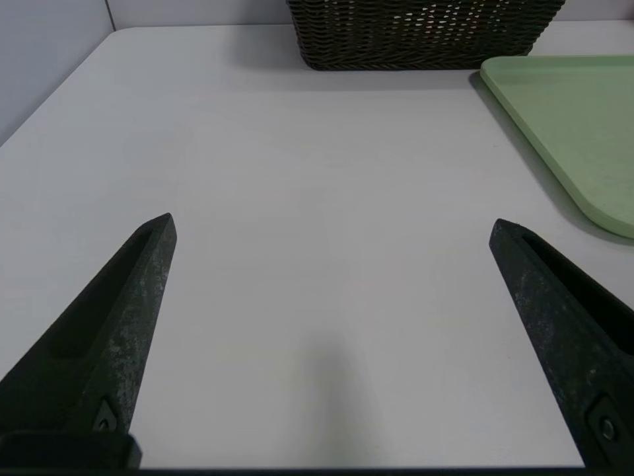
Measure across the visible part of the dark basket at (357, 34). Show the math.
Real size ≈ 24.1 cm
Opposite edges: (297, 35), (539, 35)
Size in the image = 539 - 297 = 242 px
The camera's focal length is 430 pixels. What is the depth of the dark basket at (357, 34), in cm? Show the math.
Distance = focal length × real size / size in the image = 430 × 24.1 / 242 = 42.8 cm
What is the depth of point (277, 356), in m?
0.20
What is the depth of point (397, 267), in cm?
24.0
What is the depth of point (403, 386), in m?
0.19
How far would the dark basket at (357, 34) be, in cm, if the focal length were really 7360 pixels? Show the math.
Distance = focal length × real size / size in the image = 7360 × 24.1 / 242 = 733.0 cm
